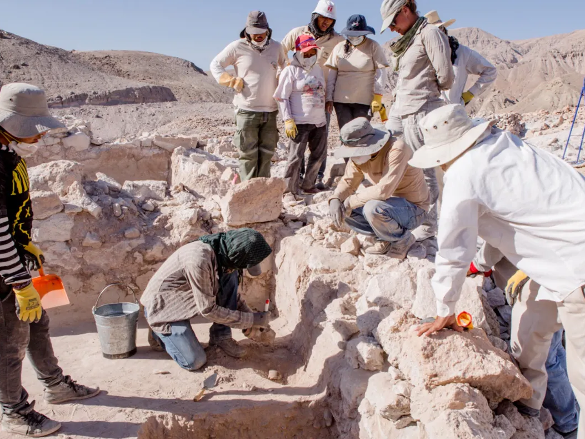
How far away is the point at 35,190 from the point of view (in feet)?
16.6

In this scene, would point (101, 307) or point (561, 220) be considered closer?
point (561, 220)

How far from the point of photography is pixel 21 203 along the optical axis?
9.12 ft

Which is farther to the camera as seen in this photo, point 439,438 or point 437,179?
point 437,179

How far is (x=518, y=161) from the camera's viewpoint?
7.26 ft

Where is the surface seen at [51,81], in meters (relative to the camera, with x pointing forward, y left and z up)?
(22.98, 11.04, 6.30)

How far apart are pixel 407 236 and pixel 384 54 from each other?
81.3 inches

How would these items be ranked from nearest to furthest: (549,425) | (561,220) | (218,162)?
(561,220) → (549,425) → (218,162)

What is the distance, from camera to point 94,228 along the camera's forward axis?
16.7 ft

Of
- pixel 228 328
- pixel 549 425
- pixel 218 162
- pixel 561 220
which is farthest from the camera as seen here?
pixel 218 162

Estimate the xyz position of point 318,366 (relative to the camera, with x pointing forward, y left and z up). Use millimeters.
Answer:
(3675, -189, -1086)

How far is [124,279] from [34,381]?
5.33 ft

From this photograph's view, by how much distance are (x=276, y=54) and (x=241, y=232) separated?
231 centimetres

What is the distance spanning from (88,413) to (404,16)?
146 inches

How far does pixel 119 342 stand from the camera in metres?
4.03

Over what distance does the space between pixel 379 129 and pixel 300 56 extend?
147 cm

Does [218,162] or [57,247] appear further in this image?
[218,162]

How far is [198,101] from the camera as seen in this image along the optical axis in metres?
24.2

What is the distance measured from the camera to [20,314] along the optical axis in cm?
272

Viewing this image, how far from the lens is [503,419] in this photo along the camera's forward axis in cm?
263

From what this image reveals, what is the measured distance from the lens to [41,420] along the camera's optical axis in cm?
294

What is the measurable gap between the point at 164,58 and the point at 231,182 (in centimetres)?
3465

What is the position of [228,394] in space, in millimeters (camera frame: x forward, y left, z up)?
(3549, 458, -1243)
